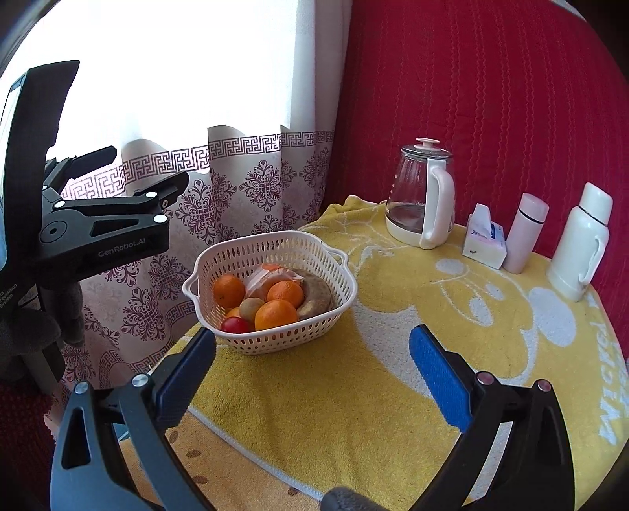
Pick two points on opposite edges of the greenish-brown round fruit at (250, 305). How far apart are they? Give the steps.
Physical size ≈ 2.5 cm
Edges: (243, 319), (255, 297)
Apparent size = √((255 - 243)² + (319 - 297)²) = 25 px
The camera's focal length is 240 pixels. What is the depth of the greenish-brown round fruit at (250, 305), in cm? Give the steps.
Distance = focal length · physical size / apparent size = 240 · 2.5 / 25 = 24.0 cm
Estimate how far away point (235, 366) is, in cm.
22.0
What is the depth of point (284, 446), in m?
0.160
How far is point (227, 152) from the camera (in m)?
0.568
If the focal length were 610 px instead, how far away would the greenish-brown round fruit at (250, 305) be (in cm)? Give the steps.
Distance = focal length · physical size / apparent size = 610 · 2.5 / 25 = 61.0 cm
